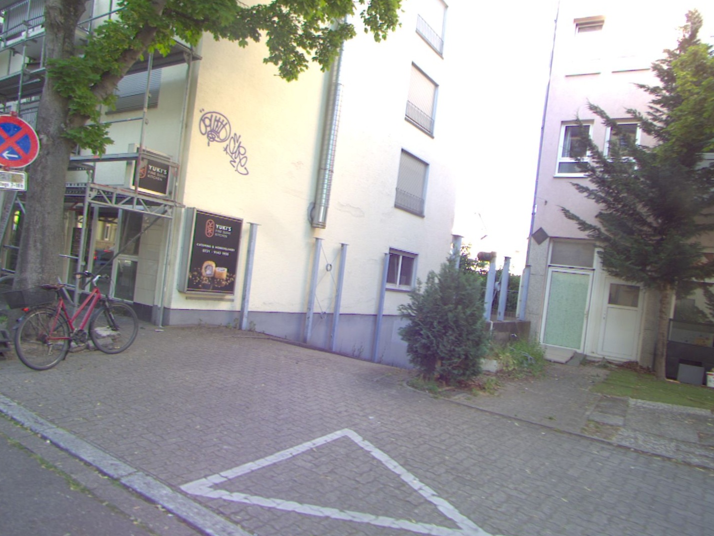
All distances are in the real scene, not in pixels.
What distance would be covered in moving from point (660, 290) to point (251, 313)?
9.06 m

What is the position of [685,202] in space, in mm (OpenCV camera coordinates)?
(6219, -1185, 9095)

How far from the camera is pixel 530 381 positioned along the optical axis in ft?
28.0

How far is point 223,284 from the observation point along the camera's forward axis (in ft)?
34.4

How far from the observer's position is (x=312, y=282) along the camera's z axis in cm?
1281

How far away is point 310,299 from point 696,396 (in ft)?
28.5

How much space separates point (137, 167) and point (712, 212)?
472 inches

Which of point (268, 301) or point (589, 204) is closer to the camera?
point (268, 301)

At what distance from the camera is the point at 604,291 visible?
501 inches

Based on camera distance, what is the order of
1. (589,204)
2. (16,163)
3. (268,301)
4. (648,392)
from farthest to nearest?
1. (589,204)
2. (268,301)
3. (648,392)
4. (16,163)

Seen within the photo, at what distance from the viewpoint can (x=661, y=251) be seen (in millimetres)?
10118

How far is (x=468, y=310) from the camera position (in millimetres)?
6989

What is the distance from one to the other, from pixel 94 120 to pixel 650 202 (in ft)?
33.2

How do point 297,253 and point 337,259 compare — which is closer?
point 297,253

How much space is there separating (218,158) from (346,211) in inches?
173

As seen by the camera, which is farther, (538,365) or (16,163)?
(538,365)

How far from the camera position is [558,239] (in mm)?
13405

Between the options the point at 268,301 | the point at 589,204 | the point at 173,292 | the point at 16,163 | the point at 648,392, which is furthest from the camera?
the point at 589,204

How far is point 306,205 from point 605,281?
26.4 feet

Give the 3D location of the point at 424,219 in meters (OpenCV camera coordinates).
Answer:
(2.42, -1.66, 17.62)

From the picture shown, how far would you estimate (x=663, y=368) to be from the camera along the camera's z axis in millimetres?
10181

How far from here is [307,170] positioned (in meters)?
12.7

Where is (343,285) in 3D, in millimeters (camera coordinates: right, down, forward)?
(-371, 491, 14123)
